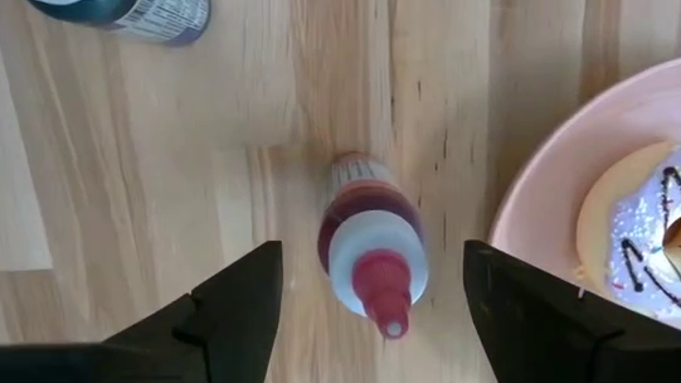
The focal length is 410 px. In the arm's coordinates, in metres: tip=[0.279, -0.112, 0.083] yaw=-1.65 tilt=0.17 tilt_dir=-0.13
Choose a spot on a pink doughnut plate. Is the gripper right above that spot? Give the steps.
Pink doughnut plate: at (559, 185)
Spot straight below the gripper: (378, 255)
Gap right in the picture: about 0.092 m
Gap up in the picture: about 0.004 m
Picture right, in the arm's axes = (cos(yaw), sin(yaw)) = (cos(-1.65), sin(-1.65)) = (-0.079, -0.997)
Picture up, in the arm's axes = (-sin(yaw), cos(yaw)) = (0.997, -0.079)
Move = gap right * picture right + gap up * picture up = 0.092 * (-0.079, -0.997) + 0.004 * (0.997, -0.079) = (-0.003, -0.092) m
New position = tip + move = (0.279, -0.112) + (-0.003, -0.092) = (0.276, -0.204) m
Distance to move = sqrt((-0.003)^2 + (-0.092)^2) = 0.092 m
Lined up (within 0.02 m)? 0.092 >= 0.02, so no
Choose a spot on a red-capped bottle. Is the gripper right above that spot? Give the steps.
Red-capped bottle: at (370, 242)
Spot straight below the gripper: (378, 255)
Gap right in the picture: about -0.002 m
Gap up in the picture: about 0.005 m
Picture right, in the arm's axes = (cos(yaw), sin(yaw)) = (cos(-1.65), sin(-1.65)) = (-0.079, -0.997)
Picture up, in the arm's axes = (-sin(yaw), cos(yaw)) = (0.997, -0.079)
Move = gap right * picture right + gap up * picture up = -0.002 * (-0.079, -0.997) + 0.005 * (0.997, -0.079) = (0.005, 0.002) m
New position = tip + move = (0.279, -0.112) + (0.005, 0.002) = (0.284, -0.110) m
Distance to move = sqrt(0.005^2 + 0.002^2) = 0.005 m
Lined up (within 0.02 m)? 0.005 < 0.02, so yes
